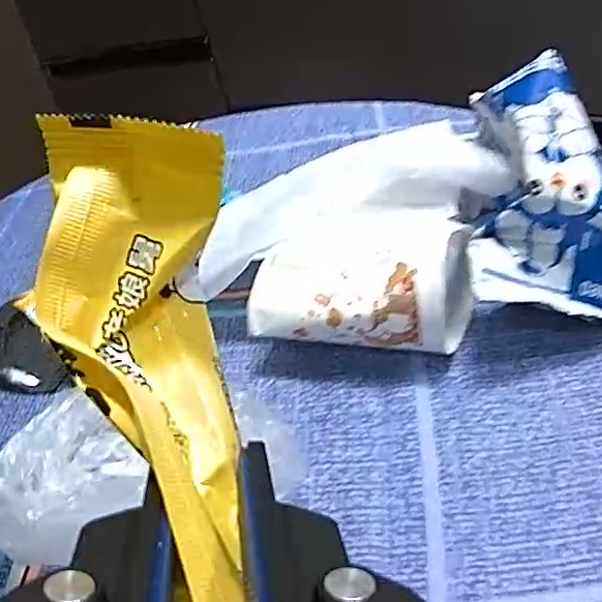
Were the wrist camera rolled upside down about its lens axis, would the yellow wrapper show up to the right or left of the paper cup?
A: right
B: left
A
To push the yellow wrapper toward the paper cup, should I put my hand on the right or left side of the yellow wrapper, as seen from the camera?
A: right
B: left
B
